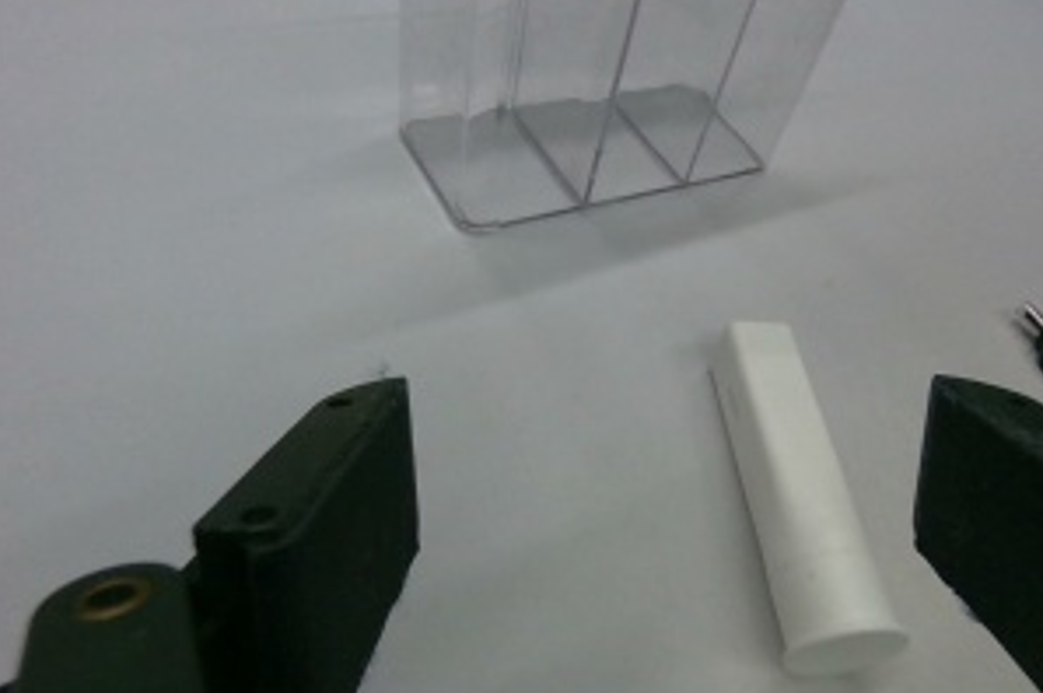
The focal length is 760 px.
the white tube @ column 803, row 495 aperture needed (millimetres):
24
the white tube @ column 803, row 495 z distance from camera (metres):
0.17
